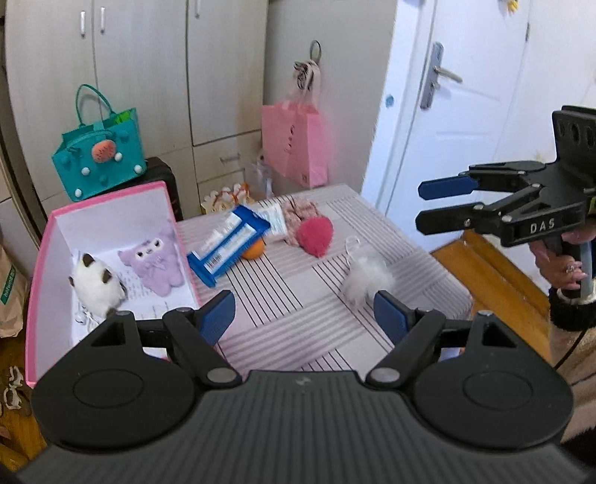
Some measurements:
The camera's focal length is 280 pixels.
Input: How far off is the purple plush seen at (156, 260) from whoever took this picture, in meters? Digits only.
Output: 0.365
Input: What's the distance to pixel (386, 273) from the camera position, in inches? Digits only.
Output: 15.2
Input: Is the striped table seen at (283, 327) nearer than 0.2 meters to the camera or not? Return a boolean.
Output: False
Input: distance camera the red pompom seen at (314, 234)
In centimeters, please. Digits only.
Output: 44.5
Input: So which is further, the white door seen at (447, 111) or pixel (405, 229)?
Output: pixel (405, 229)
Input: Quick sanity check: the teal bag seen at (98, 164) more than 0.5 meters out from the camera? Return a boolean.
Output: True
